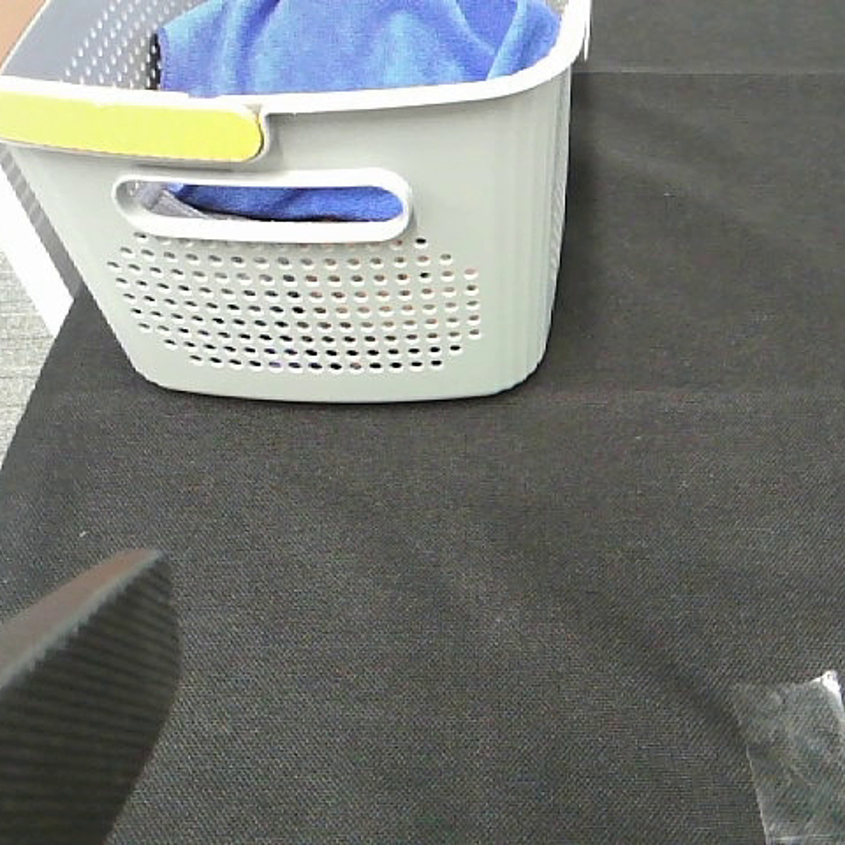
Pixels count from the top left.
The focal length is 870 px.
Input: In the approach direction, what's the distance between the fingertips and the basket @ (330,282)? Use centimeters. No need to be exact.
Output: 30
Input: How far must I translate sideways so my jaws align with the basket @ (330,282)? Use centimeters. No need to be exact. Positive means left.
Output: 8
